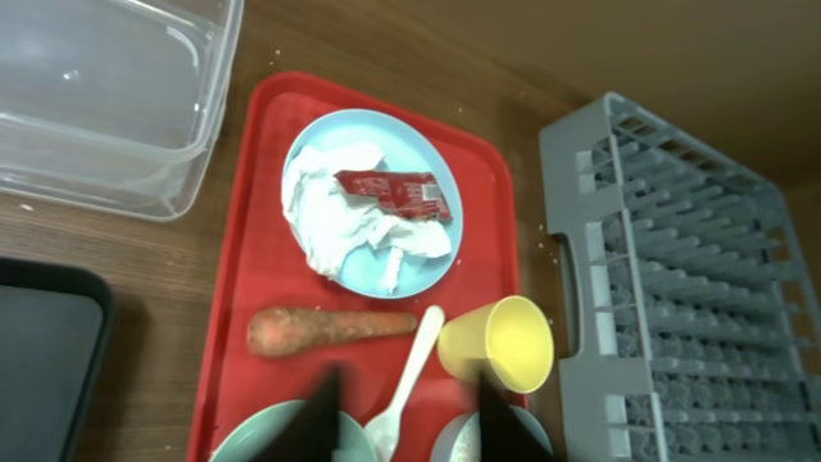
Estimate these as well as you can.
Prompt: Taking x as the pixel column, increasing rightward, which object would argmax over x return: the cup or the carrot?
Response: The cup.

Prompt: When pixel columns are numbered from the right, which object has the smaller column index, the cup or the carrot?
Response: The cup.

